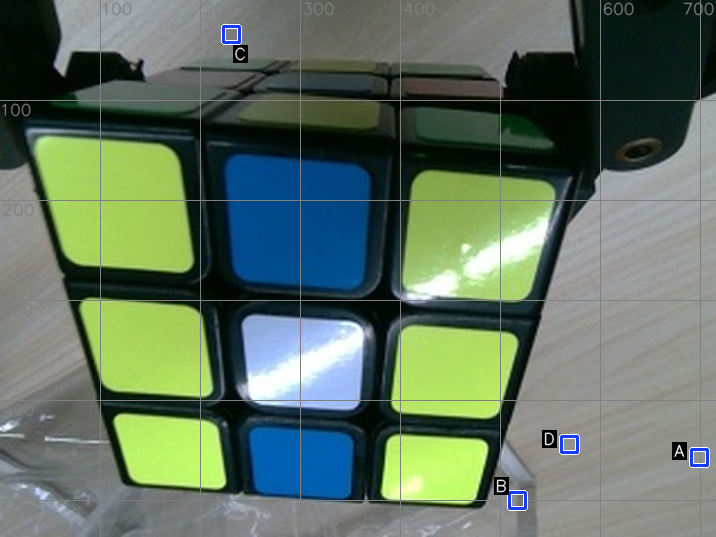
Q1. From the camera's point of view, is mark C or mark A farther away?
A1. Mark A.

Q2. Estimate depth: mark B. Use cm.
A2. 28.3 centimeters.

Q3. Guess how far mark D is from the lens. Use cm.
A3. 26.0 centimeters.

